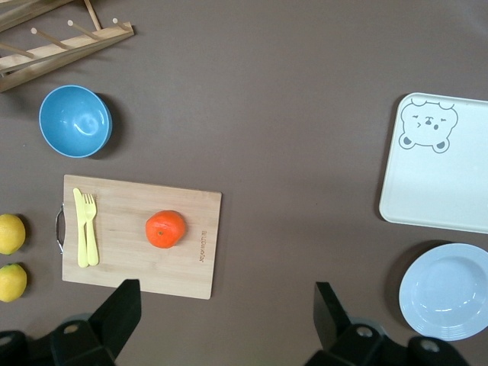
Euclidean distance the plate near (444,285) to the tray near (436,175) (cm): 24.2
